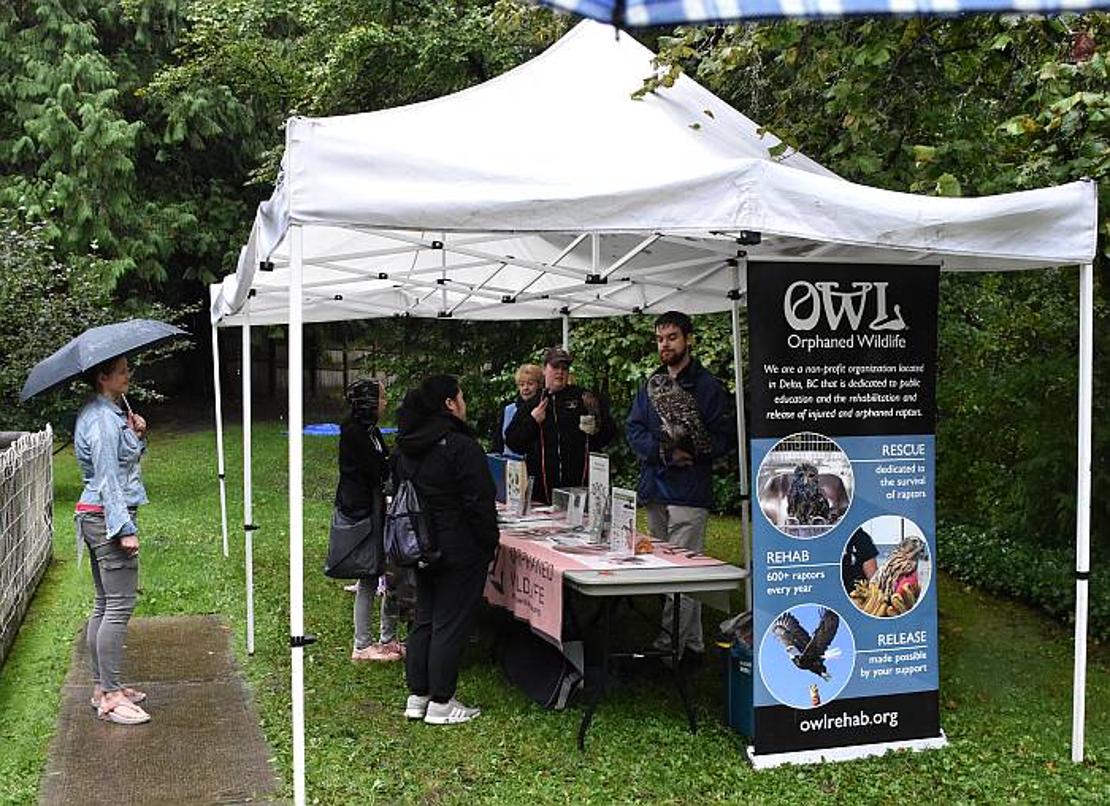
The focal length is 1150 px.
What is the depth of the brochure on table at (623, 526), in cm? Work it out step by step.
Endpoints: (624, 488), (622, 556)
True size ≈ 34.1 cm
Size in pixels = √((624 - 622)² + (556 - 488)²) = 68 px
Distance = focal length · true size / size in pixels = 1150 · 34.1 / 68 = 576.7 cm
